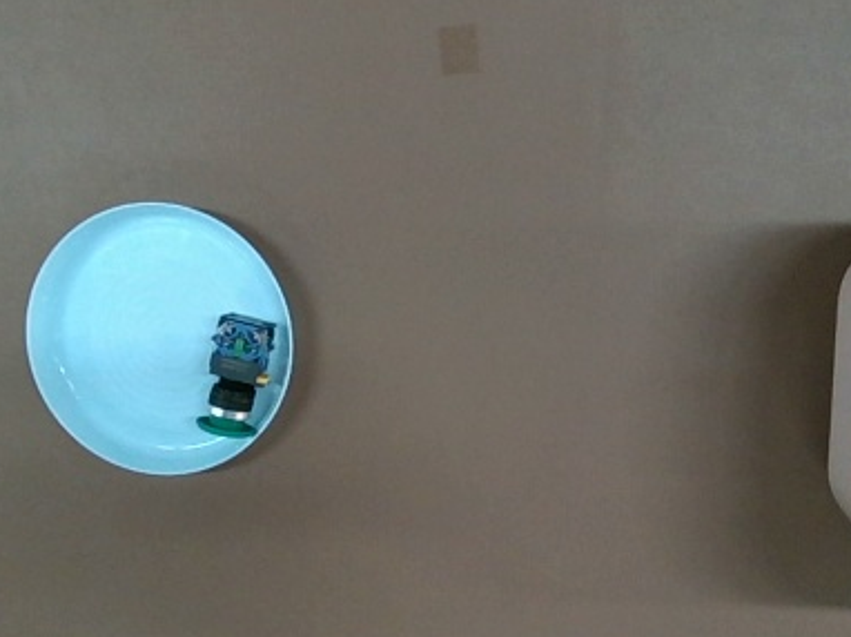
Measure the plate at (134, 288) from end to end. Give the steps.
True span ≈ 18.4 cm
Edges: (160, 203), (160, 473)
Apparent span = 473 - 203 = 270 px
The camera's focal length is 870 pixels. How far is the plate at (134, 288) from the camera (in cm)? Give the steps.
Distance = focal length * true span / apparent span = 870 * 18.4 / 270 = 59.3 cm
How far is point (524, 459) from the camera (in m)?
0.58
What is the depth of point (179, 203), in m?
0.58
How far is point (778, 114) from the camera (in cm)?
53.6
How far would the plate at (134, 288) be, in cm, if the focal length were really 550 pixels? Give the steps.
Distance = focal length * true span / apparent span = 550 * 18.4 / 270 = 37.5 cm
